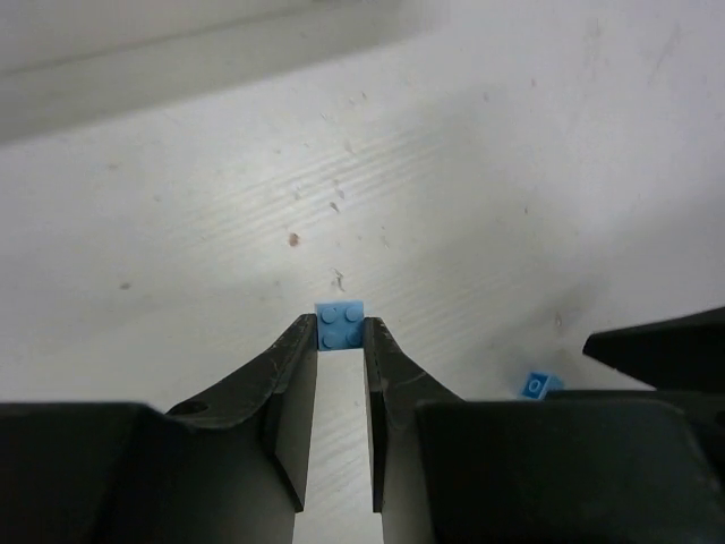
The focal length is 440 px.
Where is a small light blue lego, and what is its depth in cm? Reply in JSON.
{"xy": [341, 317], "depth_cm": 14.9}
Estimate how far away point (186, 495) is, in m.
0.043
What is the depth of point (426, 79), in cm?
22.5
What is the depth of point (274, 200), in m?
0.197
